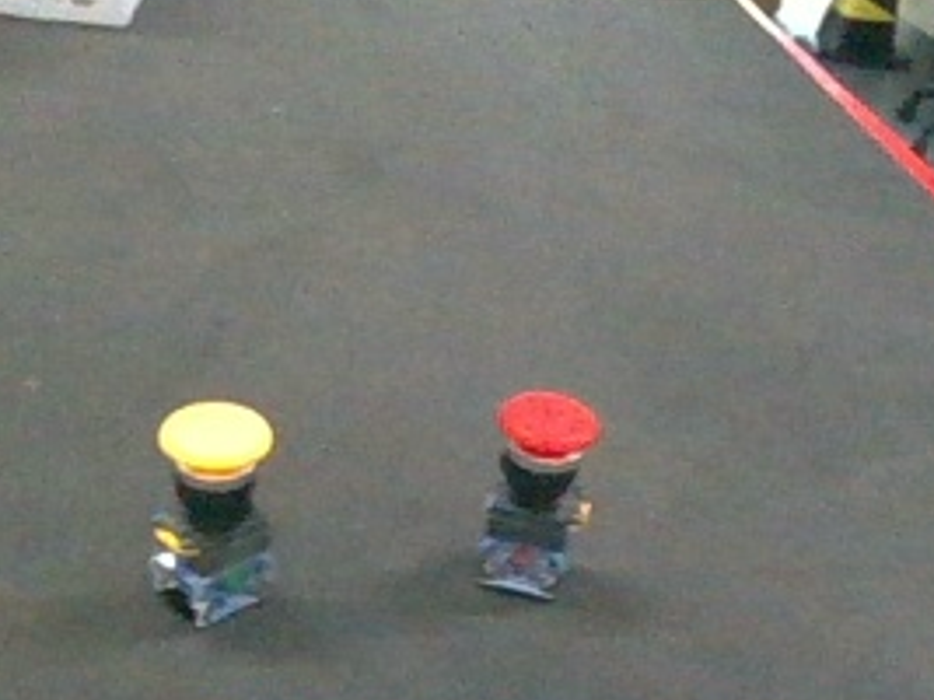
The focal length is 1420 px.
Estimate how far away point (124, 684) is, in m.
0.504
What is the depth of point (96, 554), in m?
0.566
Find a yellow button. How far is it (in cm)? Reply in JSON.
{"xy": [218, 439], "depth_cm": 50.4}
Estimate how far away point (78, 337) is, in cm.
71.8
